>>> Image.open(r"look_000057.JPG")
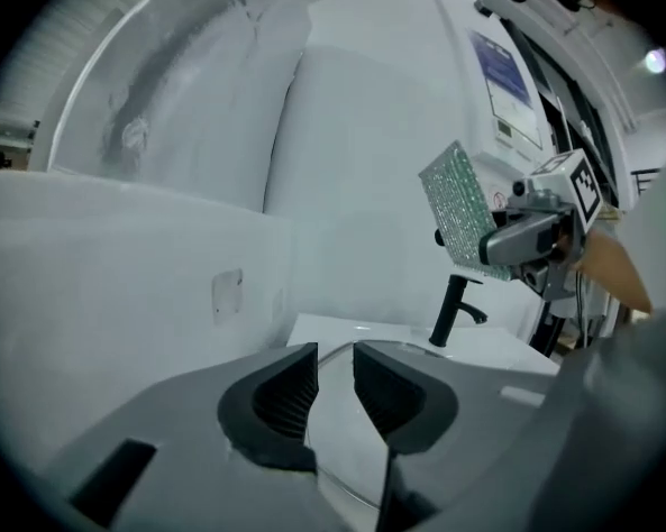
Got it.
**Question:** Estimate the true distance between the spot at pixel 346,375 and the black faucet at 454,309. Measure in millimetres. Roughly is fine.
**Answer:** 280mm

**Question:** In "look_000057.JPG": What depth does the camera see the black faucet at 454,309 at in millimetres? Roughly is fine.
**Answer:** 334mm

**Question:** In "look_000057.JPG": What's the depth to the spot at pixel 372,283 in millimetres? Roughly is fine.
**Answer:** 438mm

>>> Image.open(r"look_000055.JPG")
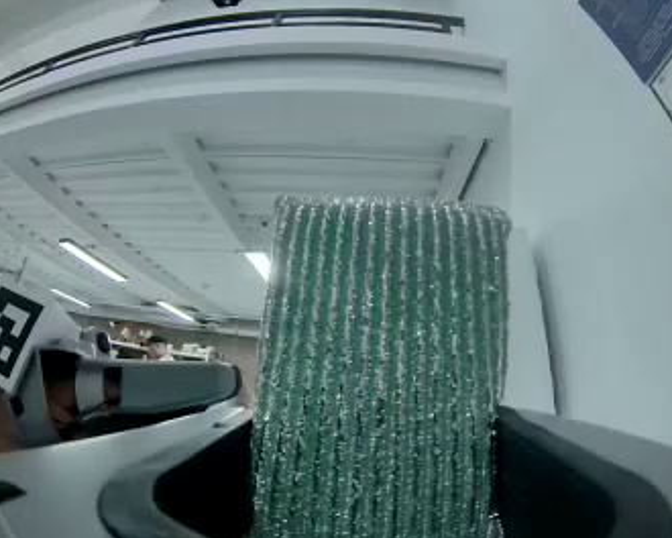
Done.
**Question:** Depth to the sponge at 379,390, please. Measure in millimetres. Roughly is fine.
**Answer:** 95mm

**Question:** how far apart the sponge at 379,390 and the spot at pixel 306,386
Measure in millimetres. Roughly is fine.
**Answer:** 24mm

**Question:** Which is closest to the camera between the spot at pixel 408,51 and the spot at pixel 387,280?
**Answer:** The spot at pixel 387,280

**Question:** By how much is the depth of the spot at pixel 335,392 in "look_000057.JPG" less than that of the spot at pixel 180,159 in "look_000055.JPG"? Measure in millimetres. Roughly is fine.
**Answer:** 1745mm

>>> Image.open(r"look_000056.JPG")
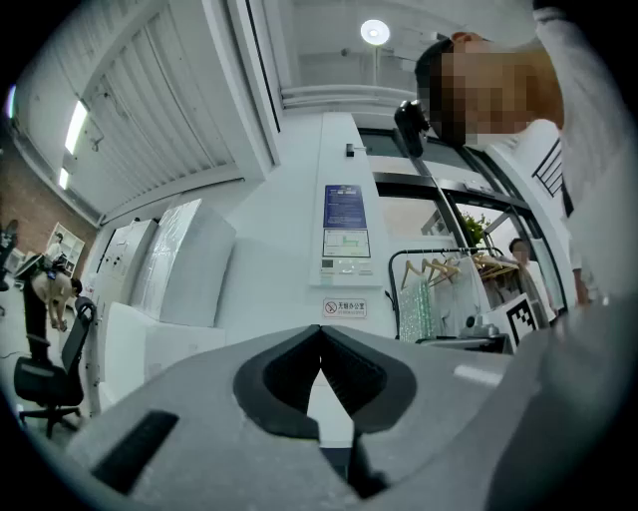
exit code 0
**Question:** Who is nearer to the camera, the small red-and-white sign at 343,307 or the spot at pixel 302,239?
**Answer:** The small red-and-white sign at 343,307

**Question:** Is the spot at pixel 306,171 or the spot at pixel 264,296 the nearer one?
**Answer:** The spot at pixel 264,296

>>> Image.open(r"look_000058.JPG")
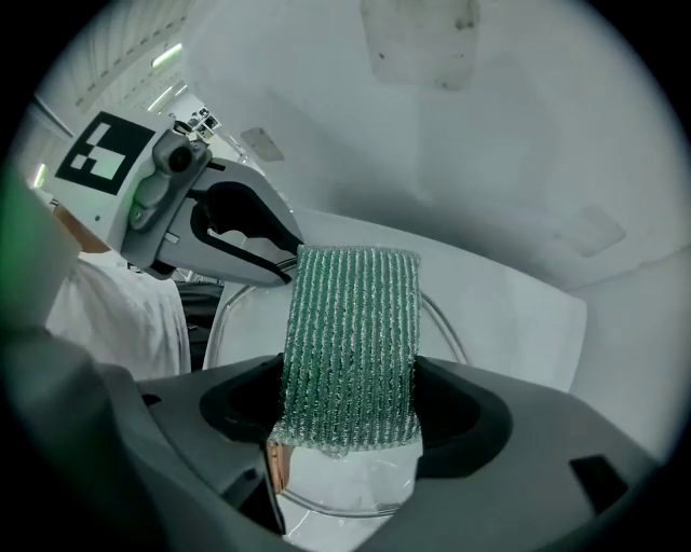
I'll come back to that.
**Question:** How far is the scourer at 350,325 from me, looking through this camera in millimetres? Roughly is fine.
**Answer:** 82mm

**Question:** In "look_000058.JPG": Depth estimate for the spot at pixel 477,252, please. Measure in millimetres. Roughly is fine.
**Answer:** 179mm

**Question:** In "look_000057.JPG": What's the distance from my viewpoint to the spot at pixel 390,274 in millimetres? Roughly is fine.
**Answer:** 434mm

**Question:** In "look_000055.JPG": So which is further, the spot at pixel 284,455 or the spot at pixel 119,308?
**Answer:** The spot at pixel 119,308

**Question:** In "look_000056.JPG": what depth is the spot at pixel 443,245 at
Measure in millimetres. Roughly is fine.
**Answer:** 1284mm

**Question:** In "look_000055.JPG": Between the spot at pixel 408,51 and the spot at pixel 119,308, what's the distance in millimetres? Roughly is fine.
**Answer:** 6858mm

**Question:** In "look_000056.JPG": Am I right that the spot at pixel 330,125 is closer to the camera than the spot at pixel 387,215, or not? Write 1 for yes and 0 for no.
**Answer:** 0

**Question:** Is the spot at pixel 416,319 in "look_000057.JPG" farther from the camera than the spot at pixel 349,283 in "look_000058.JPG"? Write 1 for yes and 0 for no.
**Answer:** 1

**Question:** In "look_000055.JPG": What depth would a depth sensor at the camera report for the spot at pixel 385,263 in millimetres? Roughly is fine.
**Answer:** 105mm

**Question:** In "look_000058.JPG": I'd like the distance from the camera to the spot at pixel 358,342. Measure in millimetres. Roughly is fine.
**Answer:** 78mm

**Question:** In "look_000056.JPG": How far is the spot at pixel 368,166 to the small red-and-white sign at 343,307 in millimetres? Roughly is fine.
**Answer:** 1363mm

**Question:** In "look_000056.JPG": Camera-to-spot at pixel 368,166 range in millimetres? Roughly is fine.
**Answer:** 1370mm

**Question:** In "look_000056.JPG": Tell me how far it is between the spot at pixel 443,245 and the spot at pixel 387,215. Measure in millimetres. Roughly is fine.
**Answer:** 669mm

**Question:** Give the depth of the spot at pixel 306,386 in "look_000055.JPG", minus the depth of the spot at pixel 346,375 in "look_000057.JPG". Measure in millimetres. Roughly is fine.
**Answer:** -153mm

